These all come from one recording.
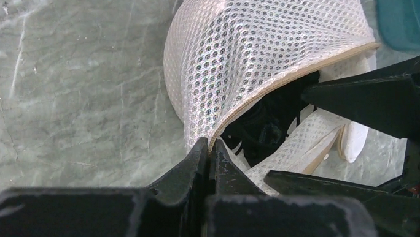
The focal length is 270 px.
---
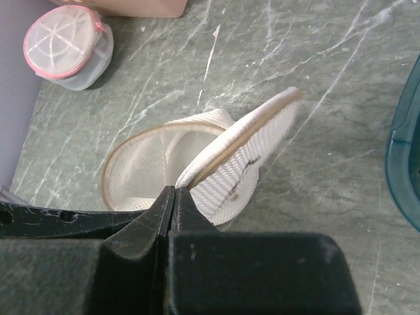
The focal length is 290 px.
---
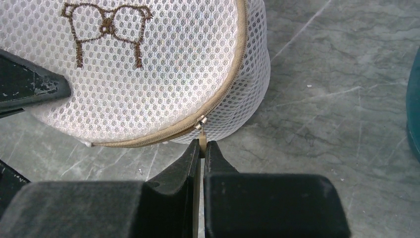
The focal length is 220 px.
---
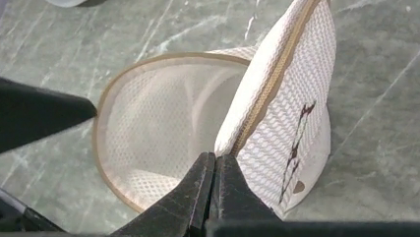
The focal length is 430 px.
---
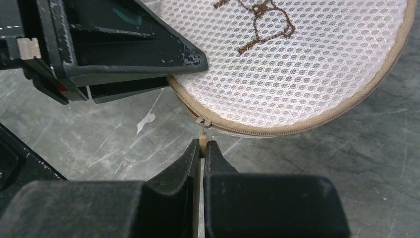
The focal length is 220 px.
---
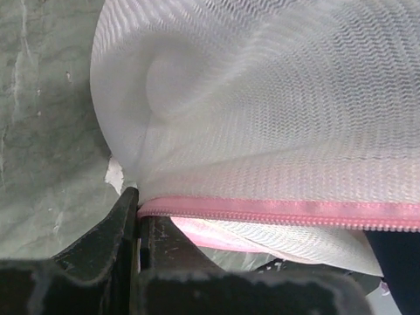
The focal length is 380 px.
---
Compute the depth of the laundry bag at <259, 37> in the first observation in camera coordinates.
About 14.9 cm from the camera.
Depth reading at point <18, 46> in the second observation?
Looks like 66.3 cm.
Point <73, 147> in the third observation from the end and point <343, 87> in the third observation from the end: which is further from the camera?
Point <73, 147> in the third observation from the end.
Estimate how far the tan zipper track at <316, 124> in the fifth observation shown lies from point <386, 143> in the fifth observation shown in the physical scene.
The distance is about 14.7 cm.
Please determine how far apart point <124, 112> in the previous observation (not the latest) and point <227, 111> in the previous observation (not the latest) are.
I get 20.4 cm.
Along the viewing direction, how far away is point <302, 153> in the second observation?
Somewhere near 37.6 cm.
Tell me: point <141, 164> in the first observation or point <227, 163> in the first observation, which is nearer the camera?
Point <227, 163> in the first observation.
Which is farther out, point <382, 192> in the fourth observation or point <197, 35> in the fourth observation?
Point <197, 35> in the fourth observation, I'd say.
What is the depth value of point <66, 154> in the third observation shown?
About 29.2 cm from the camera.
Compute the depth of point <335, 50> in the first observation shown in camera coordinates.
That's 15.3 cm.
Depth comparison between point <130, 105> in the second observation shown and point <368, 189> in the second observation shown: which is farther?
Looks like point <130, 105> in the second observation shown.
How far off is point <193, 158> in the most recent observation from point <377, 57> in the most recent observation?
They're about 5.5 cm apart.
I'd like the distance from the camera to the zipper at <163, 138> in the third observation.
I'd say 13.3 cm.
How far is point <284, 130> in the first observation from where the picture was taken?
21.3 cm from the camera.
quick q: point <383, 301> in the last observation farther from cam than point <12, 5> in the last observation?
Yes
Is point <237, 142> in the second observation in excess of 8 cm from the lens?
Yes
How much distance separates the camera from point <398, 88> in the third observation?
Depth: 20.0 cm.
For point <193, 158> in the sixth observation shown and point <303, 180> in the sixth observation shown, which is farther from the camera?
Probably point <193, 158> in the sixth observation shown.
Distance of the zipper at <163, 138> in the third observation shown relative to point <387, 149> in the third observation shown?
Estimated: 20.0 cm.
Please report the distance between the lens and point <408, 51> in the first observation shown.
Somewhere near 37.1 cm.
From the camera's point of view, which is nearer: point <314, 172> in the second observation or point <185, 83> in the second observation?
Point <314, 172> in the second observation.
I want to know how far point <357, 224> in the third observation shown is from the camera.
It's roughly 19.2 cm from the lens.
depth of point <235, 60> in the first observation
It's roughly 14.7 cm from the lens.
